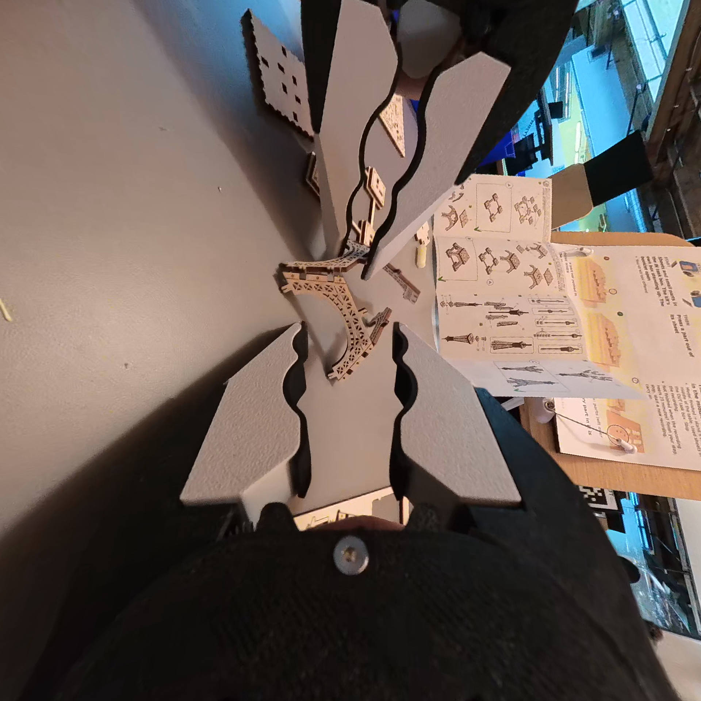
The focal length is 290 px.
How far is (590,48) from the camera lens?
4.865 metres

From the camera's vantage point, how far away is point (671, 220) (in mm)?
4938

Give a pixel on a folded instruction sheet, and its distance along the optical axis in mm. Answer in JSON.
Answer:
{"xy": [512, 303], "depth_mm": 359}

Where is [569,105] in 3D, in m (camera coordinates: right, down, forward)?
(3.645, -4.077, 4.898)

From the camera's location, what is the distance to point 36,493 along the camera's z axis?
7.1 centimetres

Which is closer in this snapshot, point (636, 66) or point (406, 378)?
point (406, 378)

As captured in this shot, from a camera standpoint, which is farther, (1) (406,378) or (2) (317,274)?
(2) (317,274)

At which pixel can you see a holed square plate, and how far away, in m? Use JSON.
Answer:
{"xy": [280, 76], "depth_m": 0.162}

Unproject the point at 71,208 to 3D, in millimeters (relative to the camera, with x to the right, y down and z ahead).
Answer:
(-78, -40, 82)

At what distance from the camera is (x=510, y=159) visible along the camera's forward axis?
3814 millimetres

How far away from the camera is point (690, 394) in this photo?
1.067ft

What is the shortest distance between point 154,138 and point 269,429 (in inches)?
4.34

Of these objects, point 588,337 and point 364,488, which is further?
point 588,337

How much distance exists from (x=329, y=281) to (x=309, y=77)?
0.257ft

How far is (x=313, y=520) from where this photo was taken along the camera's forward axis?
0.142 metres

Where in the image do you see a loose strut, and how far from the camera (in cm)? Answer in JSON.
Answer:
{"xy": [402, 282], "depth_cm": 28.2}

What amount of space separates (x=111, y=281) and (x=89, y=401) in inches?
1.39

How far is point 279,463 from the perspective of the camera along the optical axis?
0.068 m

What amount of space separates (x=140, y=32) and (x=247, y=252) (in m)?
0.079

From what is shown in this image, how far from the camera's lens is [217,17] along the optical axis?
133mm
